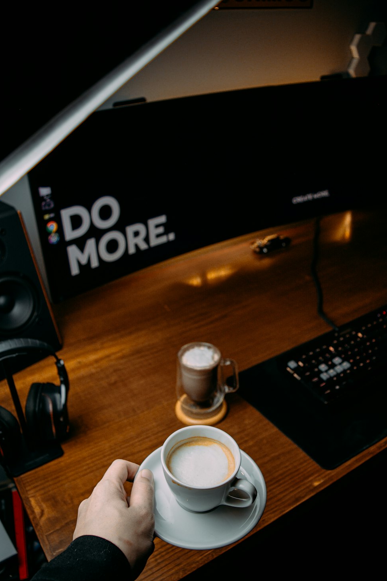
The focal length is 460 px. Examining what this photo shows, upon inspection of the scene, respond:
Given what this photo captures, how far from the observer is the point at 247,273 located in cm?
123

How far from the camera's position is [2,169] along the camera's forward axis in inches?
11.0

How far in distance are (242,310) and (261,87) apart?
482 mm

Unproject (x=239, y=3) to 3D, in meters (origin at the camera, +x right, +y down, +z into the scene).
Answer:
(0.12, -0.73, 1.18)

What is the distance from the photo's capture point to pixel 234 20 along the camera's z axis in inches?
47.2

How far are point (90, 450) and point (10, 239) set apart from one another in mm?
409

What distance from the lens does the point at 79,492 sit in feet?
2.21

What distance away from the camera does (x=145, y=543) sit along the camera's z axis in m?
0.53

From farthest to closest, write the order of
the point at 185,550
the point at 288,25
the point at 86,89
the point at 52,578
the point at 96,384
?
the point at 288,25
the point at 96,384
the point at 185,550
the point at 52,578
the point at 86,89

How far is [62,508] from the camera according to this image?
650mm

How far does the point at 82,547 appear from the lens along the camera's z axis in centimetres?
50

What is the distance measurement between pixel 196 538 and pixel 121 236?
1.81ft

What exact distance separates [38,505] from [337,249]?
3.41ft

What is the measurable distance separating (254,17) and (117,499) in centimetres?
121

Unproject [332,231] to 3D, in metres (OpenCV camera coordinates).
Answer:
(0.44, -0.18, 1.44)

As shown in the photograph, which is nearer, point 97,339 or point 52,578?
point 52,578

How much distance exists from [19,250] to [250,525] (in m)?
0.62

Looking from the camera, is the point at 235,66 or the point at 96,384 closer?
the point at 96,384

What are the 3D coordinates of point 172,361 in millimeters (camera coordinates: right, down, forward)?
(-43, 146, 935)

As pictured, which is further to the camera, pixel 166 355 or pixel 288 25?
pixel 288 25

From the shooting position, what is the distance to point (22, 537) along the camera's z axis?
862mm

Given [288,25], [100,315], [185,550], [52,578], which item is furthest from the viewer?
[288,25]

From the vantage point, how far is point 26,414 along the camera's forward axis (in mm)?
722
